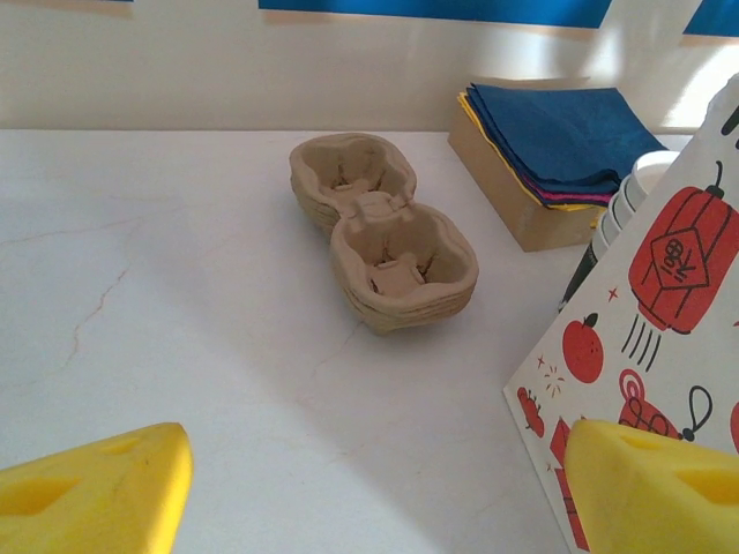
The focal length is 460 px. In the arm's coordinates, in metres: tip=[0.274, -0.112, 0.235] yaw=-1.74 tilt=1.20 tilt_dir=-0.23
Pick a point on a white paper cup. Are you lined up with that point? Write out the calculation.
White paper cup: pixel (652, 164)
Where the gripper would land, going straight down: below the picture
Error right in the picture ≈ 0.200 m
Error up in the picture ≈ 0.225 m
Picture right, in the arm's axes = (cos(yaw), sin(yaw)) = (cos(-1.74), sin(-1.74)) = (-0.168, -0.986)
Picture up, in the arm's axes = (-sin(yaw), cos(yaw)) = (0.986, -0.168)
Move = error right × picture right + error up × picture up = 0.200 × (-0.168, -0.986) + 0.225 × (0.986, -0.168) = (0.188, -0.235) m
Goal = tip + move = (0.274, -0.112) + (0.188, -0.235) = (0.462, -0.347) m
Distance to move = √(0.188² + (-0.235)²) = 0.301 m
Lined up (within 0.02 m)? 0.301 ≥ 0.02, so no
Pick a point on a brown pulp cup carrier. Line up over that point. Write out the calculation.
Brown pulp cup carrier: pixel (407, 270)
Where the gripper would land, going straight down: below the picture
Error right in the picture ≈ 0.055 m
Error up in the picture ≈ 0.232 m
Picture right, in the arm's axes = (cos(yaw), sin(yaw)) = (cos(-1.74), sin(-1.74)) = (-0.168, -0.986)
Picture up, in the arm's axes = (-sin(yaw), cos(yaw)) = (0.986, -0.168)
Move = error right × picture right + error up × picture up = 0.055 × (-0.168, -0.986) + 0.232 × (0.986, -0.168) = (0.220, -0.093) m
Goal = tip + move = (0.274, -0.112) + (0.220, -0.093) = (0.494, -0.205) m
Distance to move = √(0.220² + (-0.093)²) = 0.239 m
Lined up before the move (within 0.02 m)? 0.239 ≥ 0.02, so no
